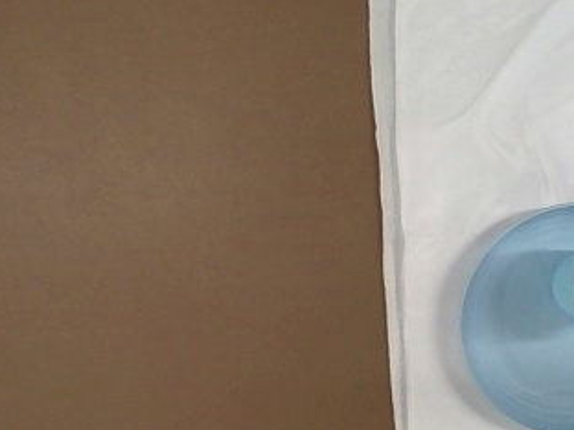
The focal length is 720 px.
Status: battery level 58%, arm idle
How far does the camera sit from point (383, 271)? Answer in a sentence.
Relative to the camera, point (383, 271) sits at a depth of 61.2 cm.
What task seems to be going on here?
It isn't clear, but it may involve handling the round dish or the cloth.
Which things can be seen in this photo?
a blue round dish, white cloth, brown surface
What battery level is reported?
58%
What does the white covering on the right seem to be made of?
fabric
What distance is the plate at (532, 353) from the camera at? Answer in a sentence.
The distance from the camera to the plate at (532, 353) is 59.7 cm.
